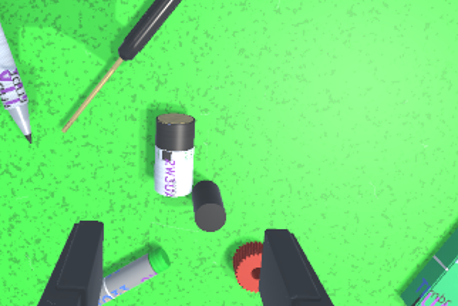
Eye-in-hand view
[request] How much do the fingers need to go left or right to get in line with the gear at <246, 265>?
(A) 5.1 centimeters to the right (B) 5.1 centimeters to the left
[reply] A
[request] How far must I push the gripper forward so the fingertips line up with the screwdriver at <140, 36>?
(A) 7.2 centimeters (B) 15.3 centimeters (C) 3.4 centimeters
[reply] B
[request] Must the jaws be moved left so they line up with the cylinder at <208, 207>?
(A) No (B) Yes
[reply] A
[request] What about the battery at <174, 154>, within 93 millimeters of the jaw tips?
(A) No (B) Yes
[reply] A
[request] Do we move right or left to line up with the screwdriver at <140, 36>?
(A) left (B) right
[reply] A
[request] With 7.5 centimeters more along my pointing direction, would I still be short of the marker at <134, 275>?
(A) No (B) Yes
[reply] B
